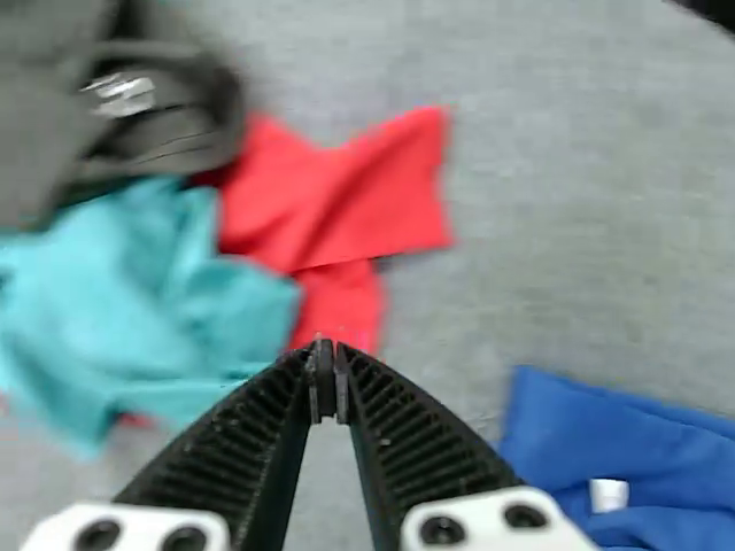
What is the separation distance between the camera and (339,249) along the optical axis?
0.264 m

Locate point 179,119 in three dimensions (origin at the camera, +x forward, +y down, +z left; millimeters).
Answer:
(265, -76, 88)

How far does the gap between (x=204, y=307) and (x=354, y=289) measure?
84mm

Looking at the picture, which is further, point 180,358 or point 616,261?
point 616,261

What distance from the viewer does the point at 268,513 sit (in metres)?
0.088

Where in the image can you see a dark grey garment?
[103,103]

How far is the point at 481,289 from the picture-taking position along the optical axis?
0.992ft

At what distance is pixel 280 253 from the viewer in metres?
0.262

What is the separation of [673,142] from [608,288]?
0.324 feet

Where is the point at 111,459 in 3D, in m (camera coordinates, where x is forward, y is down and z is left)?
(0.281, 0.102, 0.129)

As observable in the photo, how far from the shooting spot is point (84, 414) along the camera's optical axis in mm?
232

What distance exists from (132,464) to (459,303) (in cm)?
20.0

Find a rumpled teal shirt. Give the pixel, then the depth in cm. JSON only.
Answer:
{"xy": [128, 310], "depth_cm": 22.3}

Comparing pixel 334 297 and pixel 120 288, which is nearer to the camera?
pixel 120 288

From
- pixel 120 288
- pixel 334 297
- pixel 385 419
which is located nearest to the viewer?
pixel 385 419

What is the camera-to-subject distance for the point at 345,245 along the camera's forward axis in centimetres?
26.4

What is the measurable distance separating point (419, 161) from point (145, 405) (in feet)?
0.594

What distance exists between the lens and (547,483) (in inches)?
11.13

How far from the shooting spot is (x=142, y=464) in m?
0.282
